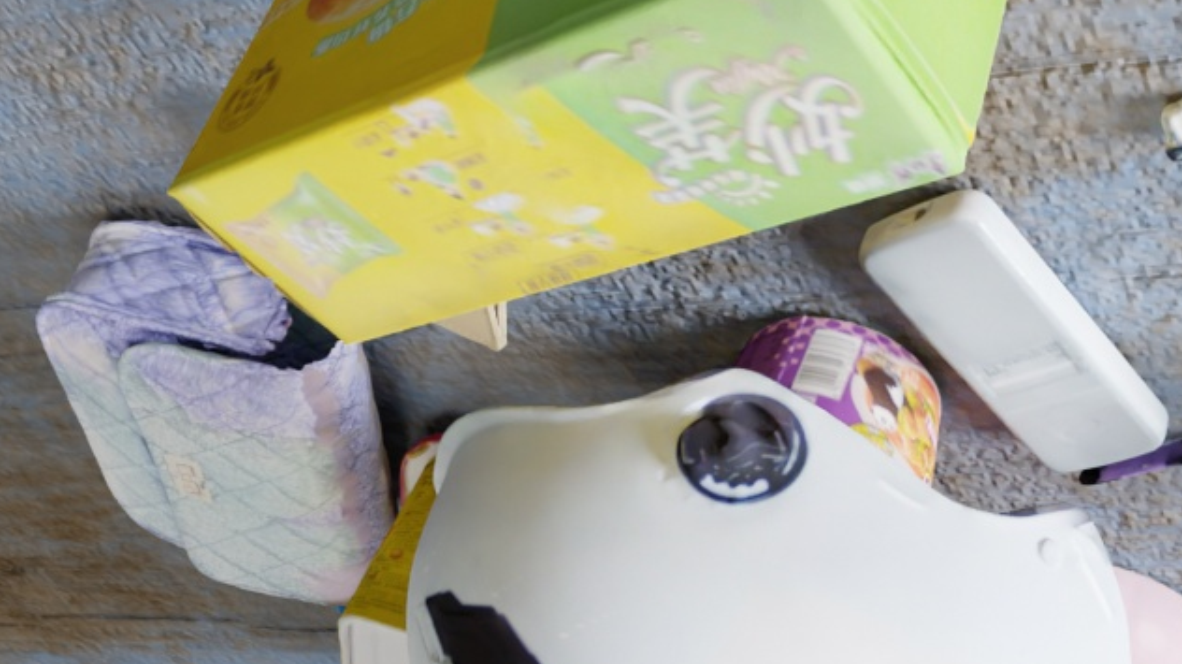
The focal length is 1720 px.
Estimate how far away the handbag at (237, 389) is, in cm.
76.8
